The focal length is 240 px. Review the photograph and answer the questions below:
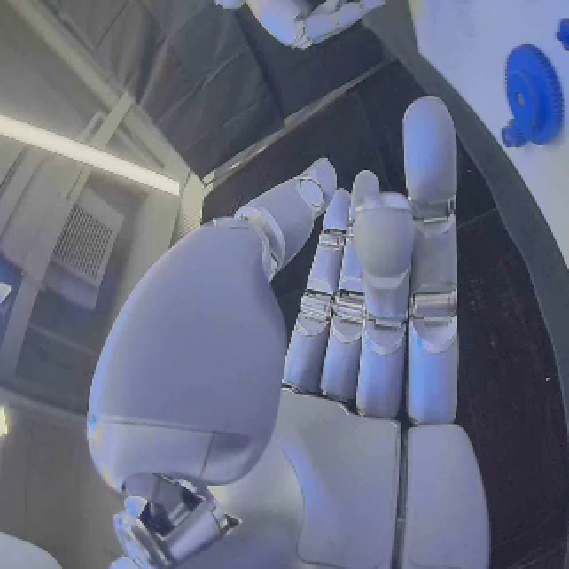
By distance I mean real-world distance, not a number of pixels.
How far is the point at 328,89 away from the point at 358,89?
0.519 ft

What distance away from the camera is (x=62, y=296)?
1246 millimetres

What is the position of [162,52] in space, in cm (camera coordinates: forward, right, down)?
(77.6, -54.3, -81.9)

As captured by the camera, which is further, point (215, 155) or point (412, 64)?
point (215, 155)

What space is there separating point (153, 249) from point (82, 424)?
3.786 ft

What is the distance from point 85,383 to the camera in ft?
4.026

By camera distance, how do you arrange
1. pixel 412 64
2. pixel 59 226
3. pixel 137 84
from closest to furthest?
pixel 412 64 → pixel 137 84 → pixel 59 226

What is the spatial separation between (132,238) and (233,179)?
1.220m

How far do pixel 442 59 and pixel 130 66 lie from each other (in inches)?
48.40

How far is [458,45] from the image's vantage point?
16.7 cm

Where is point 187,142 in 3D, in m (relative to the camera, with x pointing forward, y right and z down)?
(1.201, -0.557, -0.644)

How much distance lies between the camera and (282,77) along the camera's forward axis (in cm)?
97.9

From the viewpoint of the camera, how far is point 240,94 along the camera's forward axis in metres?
1.009

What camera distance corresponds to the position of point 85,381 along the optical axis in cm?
123.2

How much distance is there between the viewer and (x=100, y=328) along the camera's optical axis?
1.432 meters

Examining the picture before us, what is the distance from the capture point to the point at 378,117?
2.842 ft

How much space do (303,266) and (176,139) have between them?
96.6 cm

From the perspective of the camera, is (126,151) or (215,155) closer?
(215,155)

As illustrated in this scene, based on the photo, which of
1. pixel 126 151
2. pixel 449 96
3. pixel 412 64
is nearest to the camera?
pixel 449 96

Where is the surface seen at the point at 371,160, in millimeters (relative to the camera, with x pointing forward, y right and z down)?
(834, 336, -373)

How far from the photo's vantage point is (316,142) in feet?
3.355

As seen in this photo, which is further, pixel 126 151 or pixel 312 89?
pixel 126 151

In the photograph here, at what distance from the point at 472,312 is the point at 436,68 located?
0.533 metres
